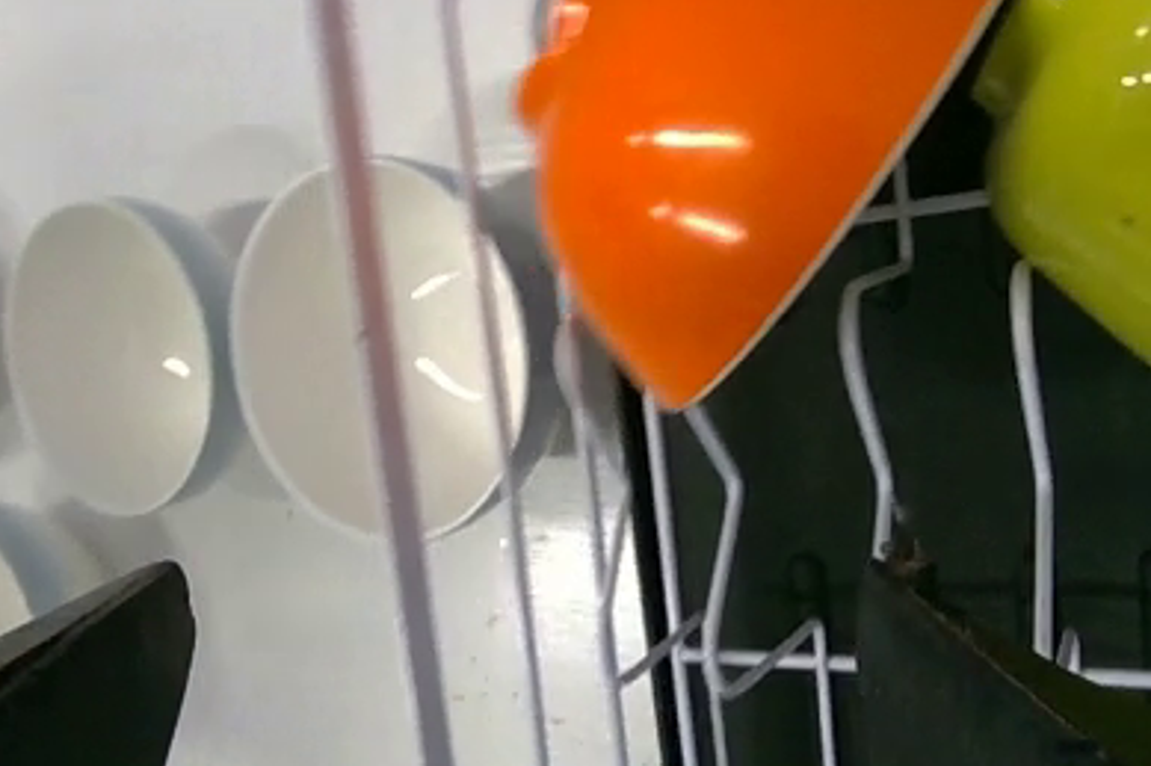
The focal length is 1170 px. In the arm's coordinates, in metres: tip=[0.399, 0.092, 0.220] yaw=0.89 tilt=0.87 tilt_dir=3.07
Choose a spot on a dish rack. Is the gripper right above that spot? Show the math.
Dish rack: pixel (966, 380)
Going straight down, the gripper lands at: (921, 414)
Gap right in the picture ≈ 0.009 m
Gap up in the picture ≈ 0.009 m
Picture right, in the arm's axes = (cos(yaw), sin(yaw)) = (cos(0.89), sin(0.89)) = (0.629, 0.777)
Picture up, in the arm's axes = (-sin(yaw), cos(yaw)) = (-0.777, 0.629)
Move = gap right × picture right + gap up × picture up = 0.009 × (0.629, 0.777) + 0.009 × (-0.777, 0.629) = (-0.001, 0.013) m
Goal = tip + move = (0.399, 0.092) + (-0.001, 0.013) = (0.398, 0.105) m
Length of the move = √((-0.001)² + 0.013²) = 0.013 m
Lined up (within 0.02 m)? 0.013 < 0.02, so yes
